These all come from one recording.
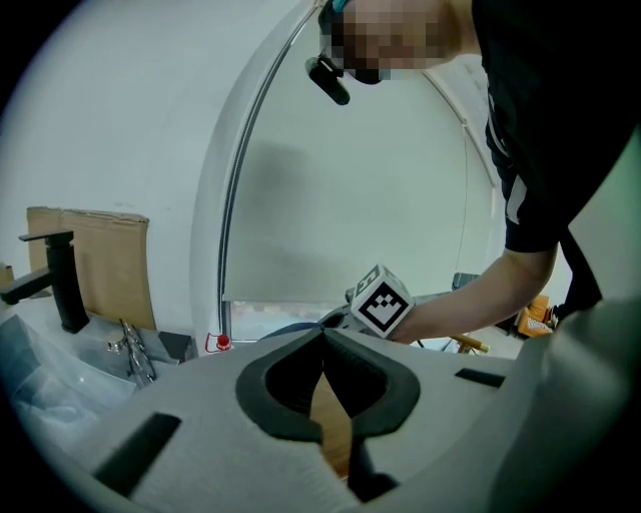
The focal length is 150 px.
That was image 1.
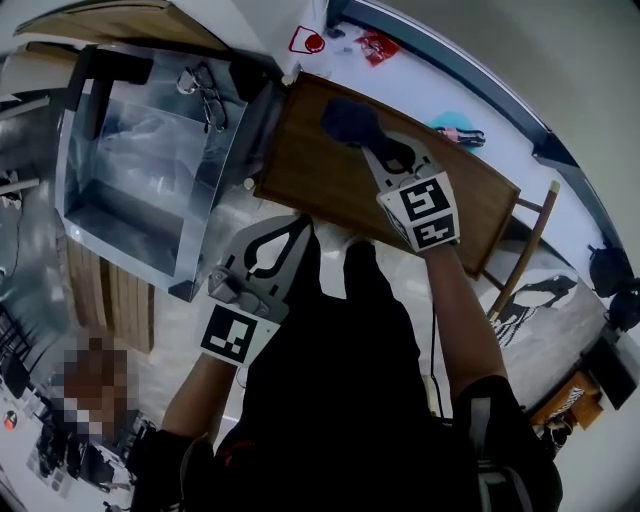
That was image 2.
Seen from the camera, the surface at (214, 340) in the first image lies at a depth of 333mm.
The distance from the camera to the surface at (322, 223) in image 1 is 538mm.
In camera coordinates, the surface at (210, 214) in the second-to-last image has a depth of 308mm.
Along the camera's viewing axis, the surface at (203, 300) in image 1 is 310mm out.
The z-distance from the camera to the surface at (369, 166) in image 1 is 578mm.
